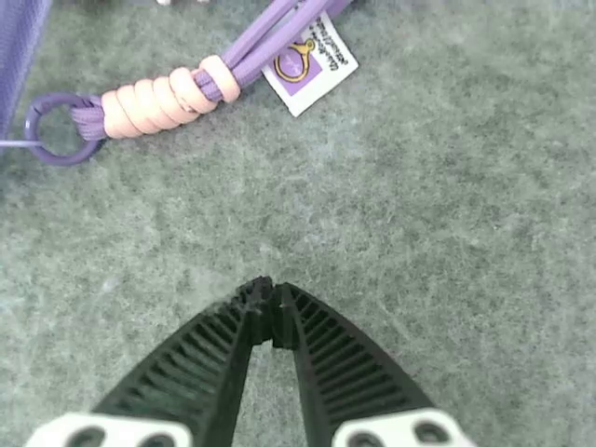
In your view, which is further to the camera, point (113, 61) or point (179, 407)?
point (113, 61)

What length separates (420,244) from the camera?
0.14m

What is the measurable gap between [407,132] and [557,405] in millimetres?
102

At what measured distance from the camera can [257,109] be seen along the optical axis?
0.15 metres

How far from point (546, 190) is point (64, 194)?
0.16 metres

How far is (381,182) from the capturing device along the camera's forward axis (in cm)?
14.5

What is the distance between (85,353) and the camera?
13.5 cm

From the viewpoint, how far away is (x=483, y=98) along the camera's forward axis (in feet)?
0.49

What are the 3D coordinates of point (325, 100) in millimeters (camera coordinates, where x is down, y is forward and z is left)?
(-44, 148, -7)

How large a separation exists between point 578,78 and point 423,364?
116mm

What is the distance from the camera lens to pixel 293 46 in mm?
149

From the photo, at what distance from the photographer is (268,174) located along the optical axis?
14.4 centimetres

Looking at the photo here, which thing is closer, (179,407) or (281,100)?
(179,407)

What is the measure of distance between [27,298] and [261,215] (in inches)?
3.15

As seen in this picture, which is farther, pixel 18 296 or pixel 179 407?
pixel 18 296

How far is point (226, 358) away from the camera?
0.10 m

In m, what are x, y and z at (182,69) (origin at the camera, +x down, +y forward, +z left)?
(-0.050, 0.136, 0.040)

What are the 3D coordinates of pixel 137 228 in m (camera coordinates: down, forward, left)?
(0.001, 0.141, 0.057)

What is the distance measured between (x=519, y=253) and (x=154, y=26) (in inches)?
5.89

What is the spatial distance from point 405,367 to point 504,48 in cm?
11.8

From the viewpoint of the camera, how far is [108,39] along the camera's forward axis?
0.15m
